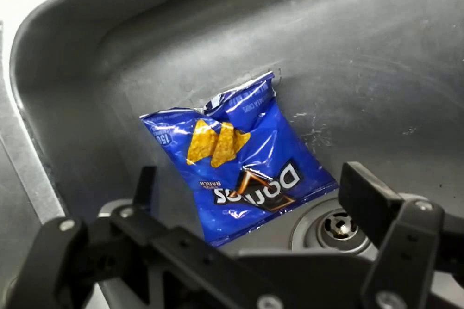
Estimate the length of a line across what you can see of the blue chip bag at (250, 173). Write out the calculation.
Physical size ~ 11.7 cm
Edges: (211, 99), (274, 217)
Size in the image = sqrt((274 - 211)**2 + (217 - 99)**2) = 134 px
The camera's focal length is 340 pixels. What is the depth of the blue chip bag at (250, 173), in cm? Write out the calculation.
Depth = focal length * physical size / size in the image = 340 * 11.7 / 134 = 29.7 cm
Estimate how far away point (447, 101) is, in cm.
27.9
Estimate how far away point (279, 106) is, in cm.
30.8
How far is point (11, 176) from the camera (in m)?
0.389
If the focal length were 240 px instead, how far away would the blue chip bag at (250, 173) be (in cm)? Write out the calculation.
Depth = focal length * physical size / size in the image = 240 * 11.7 / 134 = 21.0 cm
